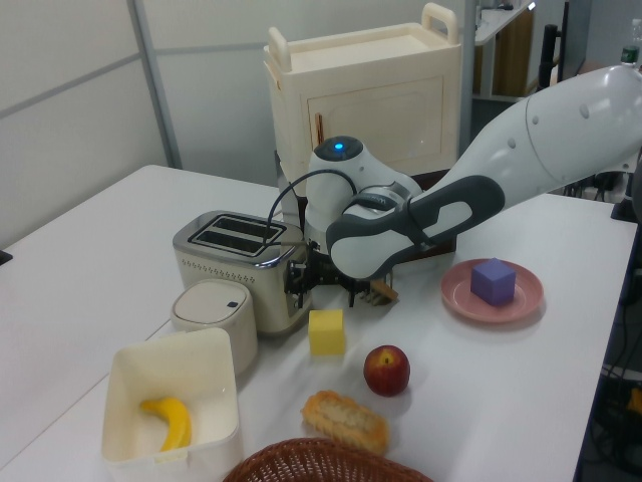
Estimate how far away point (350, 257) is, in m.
0.796
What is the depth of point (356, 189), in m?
0.869
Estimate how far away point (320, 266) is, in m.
0.986
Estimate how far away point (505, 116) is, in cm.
69.6
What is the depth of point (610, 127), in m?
0.614
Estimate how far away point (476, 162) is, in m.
0.694
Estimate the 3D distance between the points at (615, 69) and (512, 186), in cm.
15.5
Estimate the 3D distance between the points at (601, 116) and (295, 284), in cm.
59.2
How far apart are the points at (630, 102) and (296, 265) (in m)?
0.577
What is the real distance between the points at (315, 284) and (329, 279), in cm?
2.5
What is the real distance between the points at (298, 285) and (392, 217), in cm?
35.6
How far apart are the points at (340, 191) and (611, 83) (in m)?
0.374
